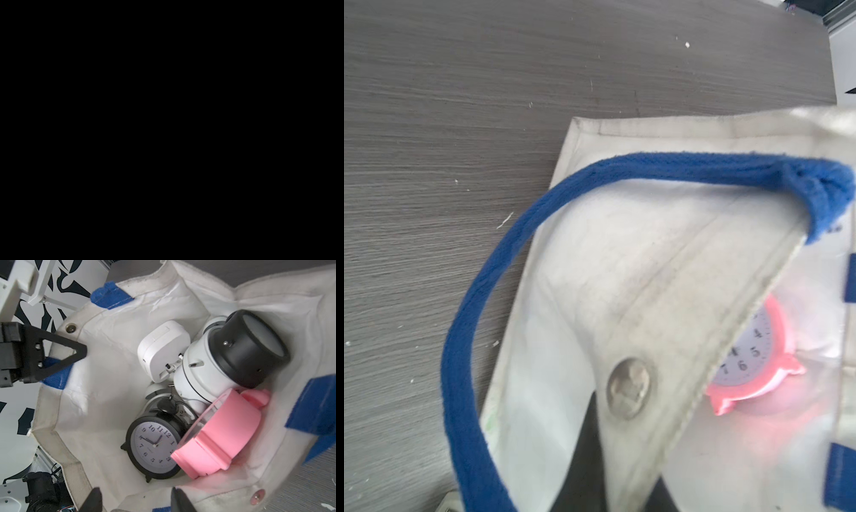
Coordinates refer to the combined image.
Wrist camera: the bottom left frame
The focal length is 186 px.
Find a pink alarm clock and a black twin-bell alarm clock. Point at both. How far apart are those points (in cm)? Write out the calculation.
Pink alarm clock: at (222, 429), depth ≈ 18.9 cm
Black twin-bell alarm clock: at (152, 447), depth ≈ 29.8 cm
Offset in the image plane ≈ 8.0 cm
Depth offset = 29.8 - 18.9 = 10.9 cm
Total distance = √(offset in the image plane² + depth offset²) = √(8.0² + 10.9²) = 13.5 cm
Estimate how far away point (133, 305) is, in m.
0.25
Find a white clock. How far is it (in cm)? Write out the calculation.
Location: (160, 349)
Opposite edges: (143, 369), (186, 331)
Size in pixels = √((186 - 143)² + (369 - 331)²) = 57 px
Real size ≈ 7.9 cm
Distance = focal length · real size / size in pixels = 186 · 7.9 / 57 = 25.8 cm
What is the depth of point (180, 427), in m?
0.27
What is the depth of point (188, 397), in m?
0.26
